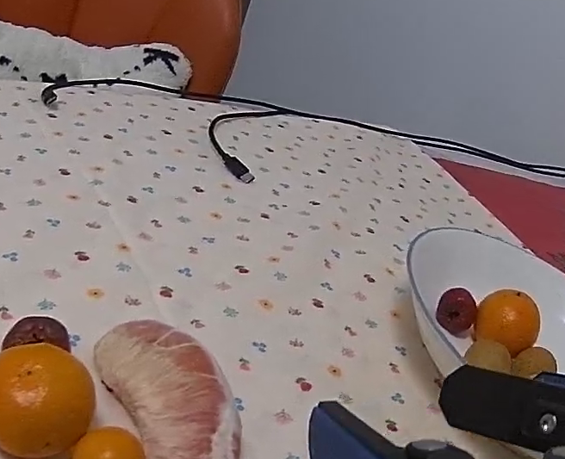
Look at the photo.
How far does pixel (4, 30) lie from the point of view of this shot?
74.4 cm
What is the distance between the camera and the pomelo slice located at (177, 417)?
21.7 cm
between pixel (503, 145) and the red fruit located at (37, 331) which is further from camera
Pixel (503, 145)
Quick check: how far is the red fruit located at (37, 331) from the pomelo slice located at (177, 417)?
6.0 cm
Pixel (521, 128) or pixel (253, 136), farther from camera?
Pixel (521, 128)
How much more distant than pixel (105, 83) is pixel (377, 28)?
89.3 cm
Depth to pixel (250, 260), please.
35.8 cm
